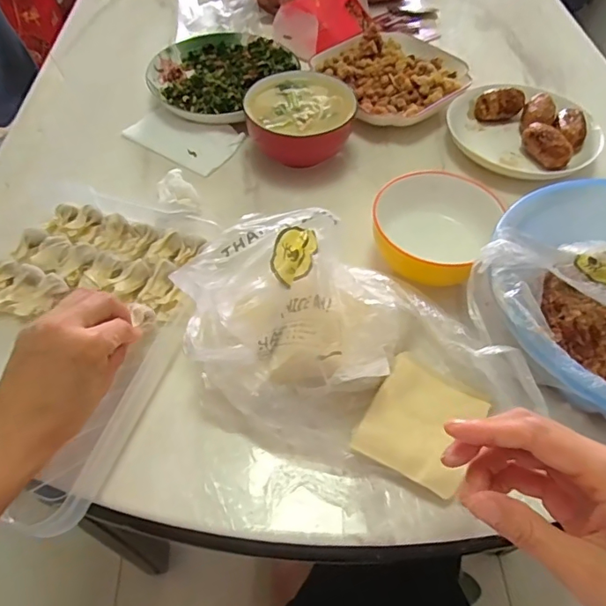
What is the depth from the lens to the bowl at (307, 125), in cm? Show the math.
Opposite edges: (243, 107), (357, 107)
Physical span parallel to the image plane ~ 13.7 cm
Span in the image = 357 - 243 = 114 px
Focal length ~ 490 px
Depth = focal length * physical span / span in the image = 490 * 13.7 / 114 = 58.9 cm
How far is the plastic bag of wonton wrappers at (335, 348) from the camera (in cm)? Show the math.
Opposite edges: (275, 216), (546, 413)
Physical span parallel to the image plane ~ 25.6 cm
Span in the image = sqrt((546 - 275)**2 + (413 - 216)**2) = 335 px
Depth = focal length * physical span / span in the image = 490 * 25.6 / 335 = 37.4 cm
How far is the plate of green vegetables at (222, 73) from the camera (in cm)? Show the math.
Opposite edges: (147, 69), (300, 69)
Physical span parallel to the image plane ~ 21.0 cm
Span in the image = 300 - 147 = 153 px
Depth = focal length * physical span / span in the image = 490 * 21.0 / 153 = 67.3 cm
